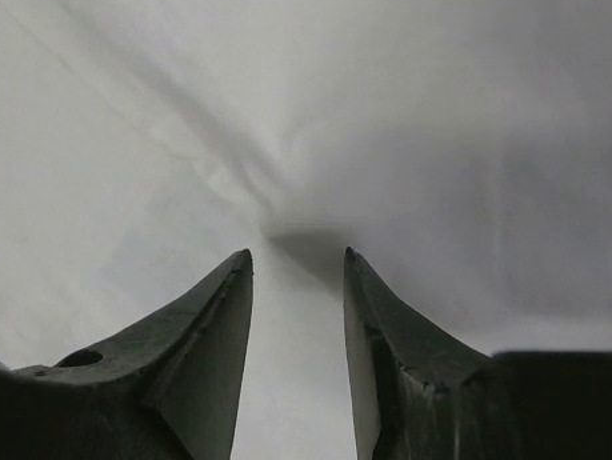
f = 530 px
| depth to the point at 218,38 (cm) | 14 |
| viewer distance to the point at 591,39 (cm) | 13 |
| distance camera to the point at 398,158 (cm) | 15 |
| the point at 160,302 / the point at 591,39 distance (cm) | 16 |
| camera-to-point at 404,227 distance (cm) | 16 |
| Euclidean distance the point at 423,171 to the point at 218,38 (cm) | 7 |
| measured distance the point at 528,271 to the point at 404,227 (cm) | 4 |
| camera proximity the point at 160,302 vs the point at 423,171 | point at 423,171 |
